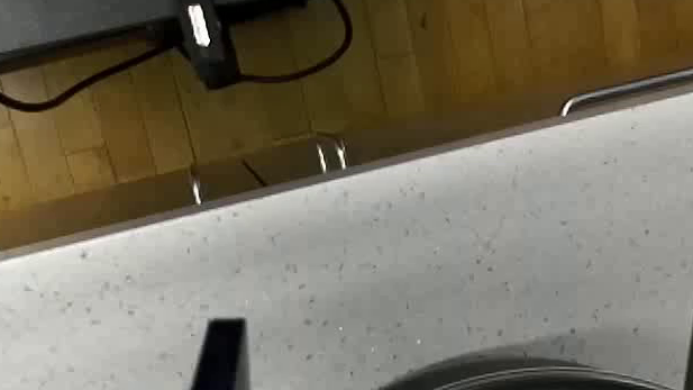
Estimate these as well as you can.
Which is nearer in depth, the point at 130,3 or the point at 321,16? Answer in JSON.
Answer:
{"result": "point at 130,3"}
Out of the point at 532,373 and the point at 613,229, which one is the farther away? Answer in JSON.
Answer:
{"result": "point at 613,229"}
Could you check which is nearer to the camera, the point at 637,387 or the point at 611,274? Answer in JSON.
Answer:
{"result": "point at 637,387"}
